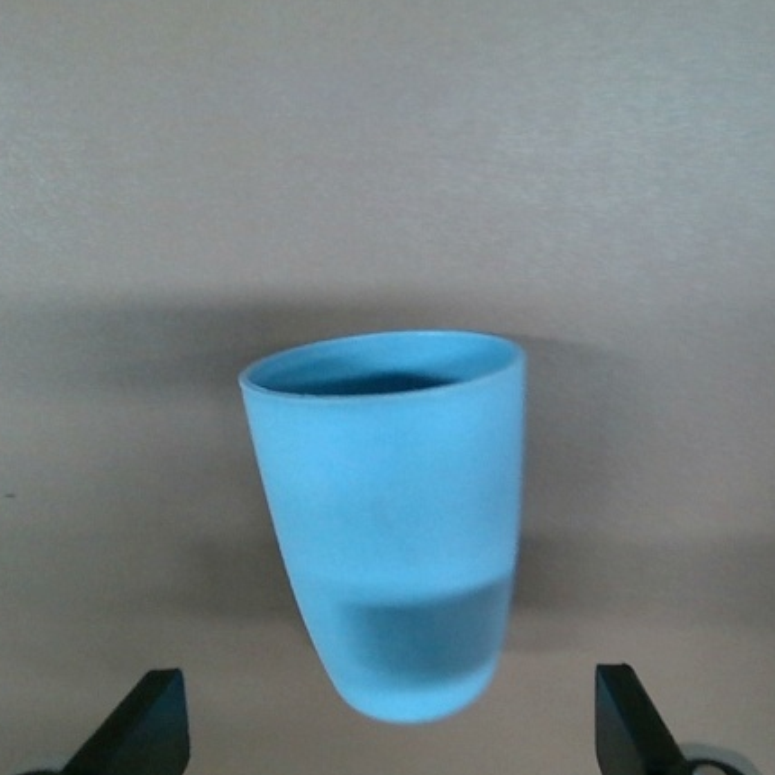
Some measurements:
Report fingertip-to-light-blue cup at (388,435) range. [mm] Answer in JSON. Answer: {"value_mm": 59}
